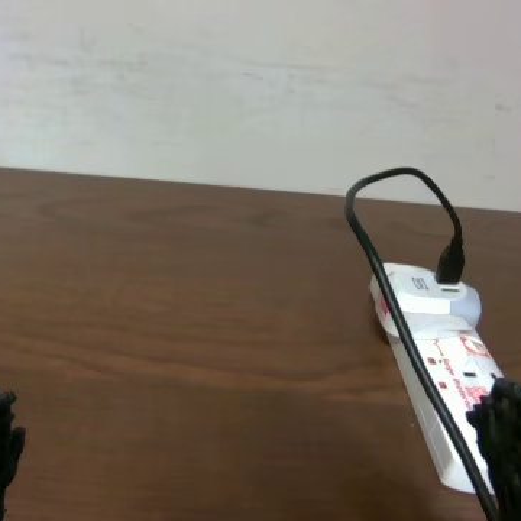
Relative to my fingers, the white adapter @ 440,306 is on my right.
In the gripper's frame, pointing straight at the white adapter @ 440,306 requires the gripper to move down.
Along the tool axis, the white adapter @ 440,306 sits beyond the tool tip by 24.0cm.
